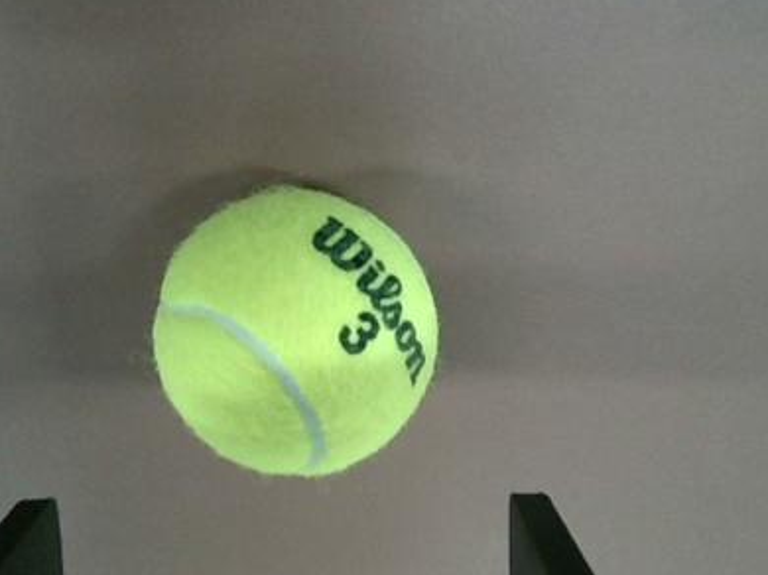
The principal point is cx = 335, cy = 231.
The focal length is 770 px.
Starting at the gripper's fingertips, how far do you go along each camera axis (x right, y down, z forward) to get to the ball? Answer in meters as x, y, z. (0.002, -0.039, -0.005)
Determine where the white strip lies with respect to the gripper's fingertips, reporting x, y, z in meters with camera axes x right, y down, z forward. (-0.014, -0.041, -0.002)
